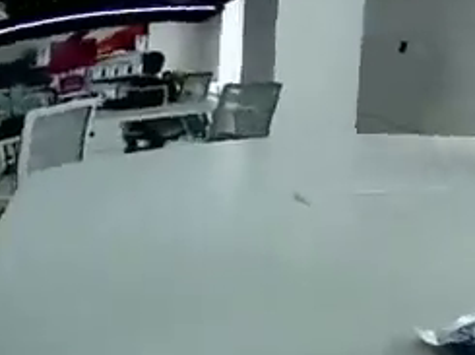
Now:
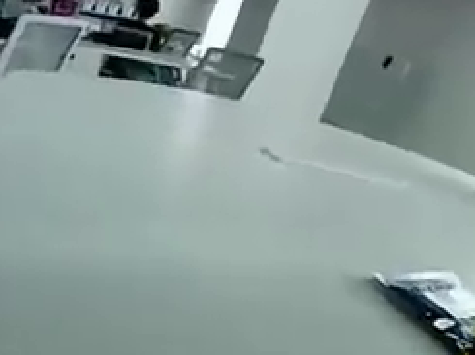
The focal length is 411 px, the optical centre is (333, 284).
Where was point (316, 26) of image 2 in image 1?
[322, 33]
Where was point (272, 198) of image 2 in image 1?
[309, 260]
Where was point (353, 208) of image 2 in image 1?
[397, 241]
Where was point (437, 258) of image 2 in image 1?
out of view
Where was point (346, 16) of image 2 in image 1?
[347, 15]
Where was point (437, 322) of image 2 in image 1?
out of view
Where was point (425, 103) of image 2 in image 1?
[452, 79]
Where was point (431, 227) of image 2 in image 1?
out of view
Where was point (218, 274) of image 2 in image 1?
out of view
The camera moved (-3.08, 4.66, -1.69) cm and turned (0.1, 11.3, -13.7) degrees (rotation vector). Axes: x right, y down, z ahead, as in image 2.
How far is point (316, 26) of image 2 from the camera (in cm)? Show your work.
In image 1: (322, 33)
Lens distortion: too large to triangulate
Depth by eye ≈ 259.4 cm
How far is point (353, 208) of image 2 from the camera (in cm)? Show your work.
In image 1: (397, 241)
Lens distortion: small
With the camera's turn undone = (397, 241) rotated by (-0.1, -11.3, 13.7) degrees = (324, 249)
Disparity in y = 249 - 208 = 41 px
Pixels from centre = 249 - 284 = -35 px
Depth = (focal length × move down - pixels from centre × move ahead) / disparity = (411 × 4.66 - (-35) × (-1.69)) / 41 = (1915.26 - 59.15) / 41 = 1856.11 / 41 = 45.3 cm
